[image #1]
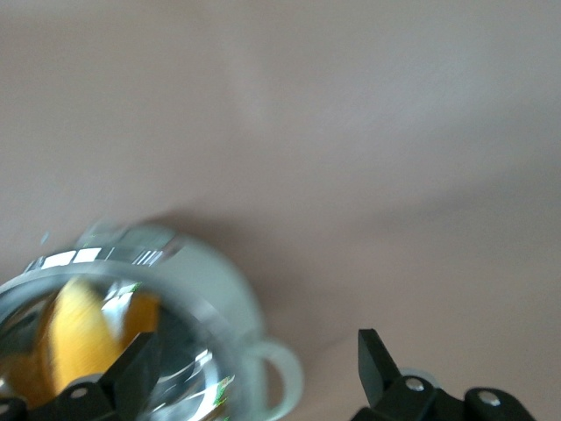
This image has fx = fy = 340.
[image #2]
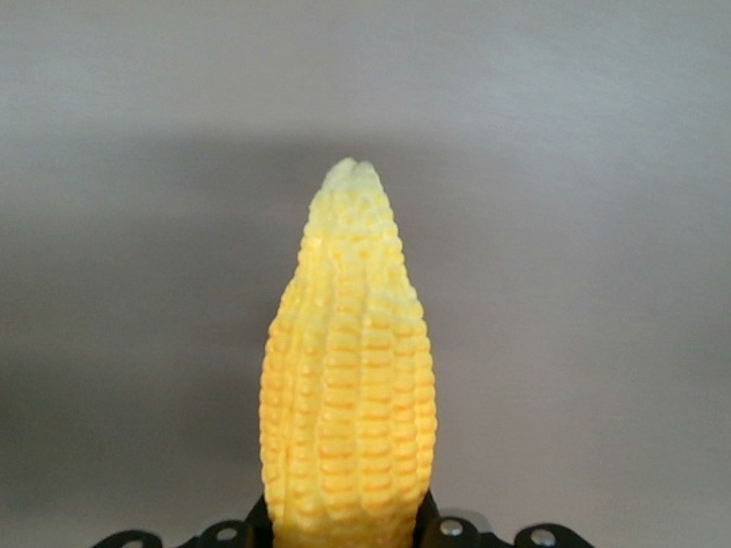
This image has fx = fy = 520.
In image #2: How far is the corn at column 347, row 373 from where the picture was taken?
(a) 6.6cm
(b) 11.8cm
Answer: b
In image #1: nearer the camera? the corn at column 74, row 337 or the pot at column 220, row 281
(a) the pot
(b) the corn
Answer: b
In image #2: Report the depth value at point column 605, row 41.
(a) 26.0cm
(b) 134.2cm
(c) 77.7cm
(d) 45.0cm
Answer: a
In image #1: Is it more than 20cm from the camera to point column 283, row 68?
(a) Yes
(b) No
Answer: a
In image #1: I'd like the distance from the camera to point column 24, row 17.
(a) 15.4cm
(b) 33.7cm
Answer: b
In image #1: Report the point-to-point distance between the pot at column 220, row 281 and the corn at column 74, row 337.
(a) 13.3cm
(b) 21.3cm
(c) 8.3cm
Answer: a
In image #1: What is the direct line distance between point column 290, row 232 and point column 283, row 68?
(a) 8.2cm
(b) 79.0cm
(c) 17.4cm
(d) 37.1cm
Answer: c
